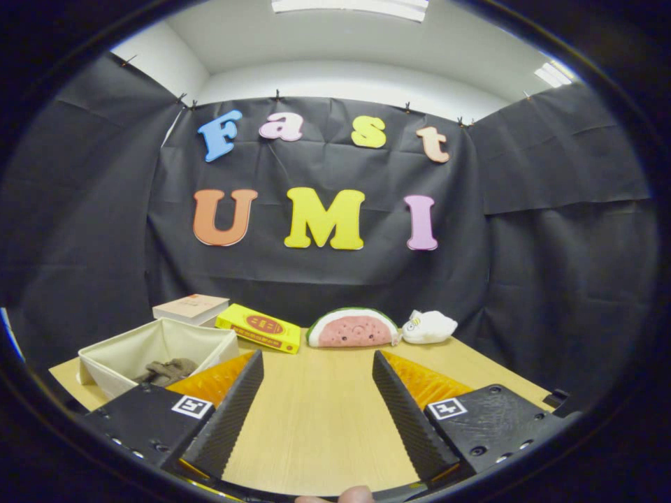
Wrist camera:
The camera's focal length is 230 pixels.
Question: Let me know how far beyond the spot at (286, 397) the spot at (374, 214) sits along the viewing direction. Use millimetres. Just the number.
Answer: 671

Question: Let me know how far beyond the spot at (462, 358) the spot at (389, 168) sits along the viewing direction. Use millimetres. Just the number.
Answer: 513

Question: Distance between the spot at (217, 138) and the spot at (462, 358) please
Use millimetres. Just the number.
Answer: 1598

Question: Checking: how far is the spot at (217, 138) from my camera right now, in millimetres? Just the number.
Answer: 992

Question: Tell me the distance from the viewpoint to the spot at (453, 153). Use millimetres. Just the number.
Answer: 1041

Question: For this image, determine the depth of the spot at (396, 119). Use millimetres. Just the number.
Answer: 1043

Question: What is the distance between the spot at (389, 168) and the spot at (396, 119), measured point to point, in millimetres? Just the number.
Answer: 402

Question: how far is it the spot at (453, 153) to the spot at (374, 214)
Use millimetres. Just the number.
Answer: 669

